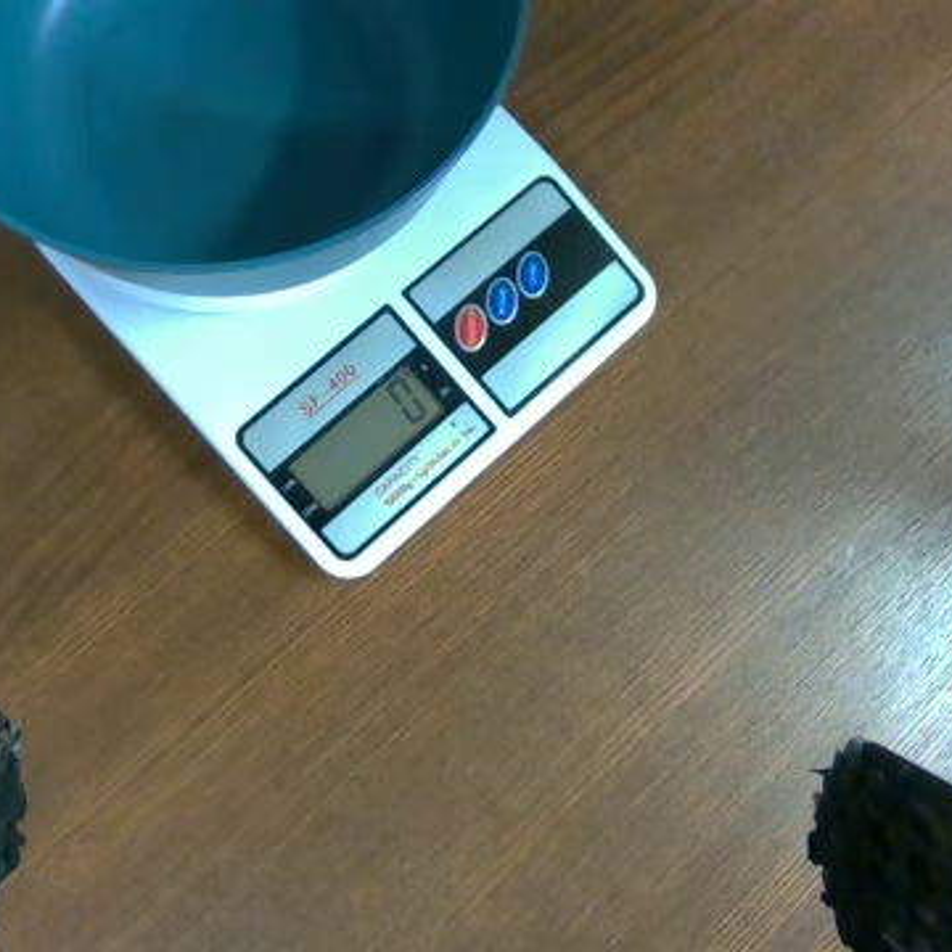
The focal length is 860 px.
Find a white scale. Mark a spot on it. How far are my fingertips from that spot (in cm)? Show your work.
Where the fingertips would meet: at (427, 781), depth ~ 9.5 cm
White scale: at (360, 382), depth ~ 28.5 cm
Ahead = object depth - fingertip depth = 28.5 - 9.5 = 19.0 cm
Right of the fingertips ~ -2.4 cm
Down from the fingertips ~ -6.5 cm
Total distance = sqrt(ahead**2 + right**2 + down**2) = sqrt(19.0**2 + (-2.4)**2 + (-6.5)**2) = 20.2 cm
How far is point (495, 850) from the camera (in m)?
0.28
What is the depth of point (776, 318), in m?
0.32
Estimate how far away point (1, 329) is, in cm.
30.0
